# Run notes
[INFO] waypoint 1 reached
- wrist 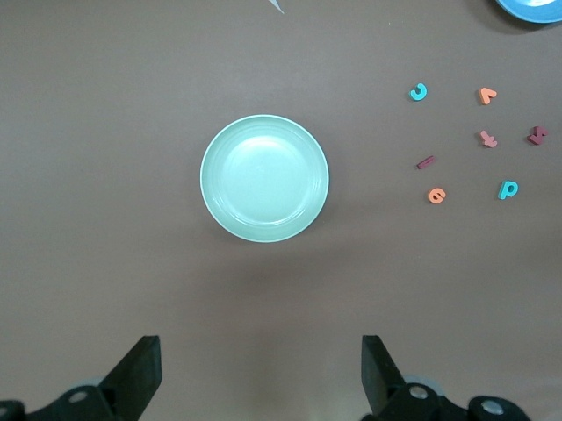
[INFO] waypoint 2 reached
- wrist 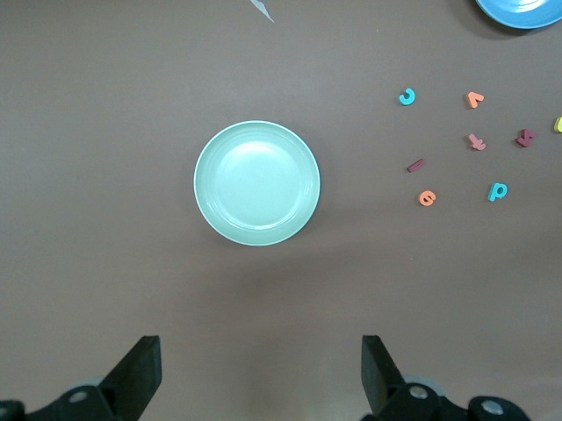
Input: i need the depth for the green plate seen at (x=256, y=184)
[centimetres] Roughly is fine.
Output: About 55 cm.
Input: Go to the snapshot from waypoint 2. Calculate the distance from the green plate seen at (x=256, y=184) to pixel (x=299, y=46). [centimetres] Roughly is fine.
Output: About 22 cm.
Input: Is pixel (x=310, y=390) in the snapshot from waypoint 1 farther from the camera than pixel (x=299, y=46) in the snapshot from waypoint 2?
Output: Yes.
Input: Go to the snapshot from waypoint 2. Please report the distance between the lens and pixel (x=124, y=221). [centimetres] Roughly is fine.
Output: About 56 cm.
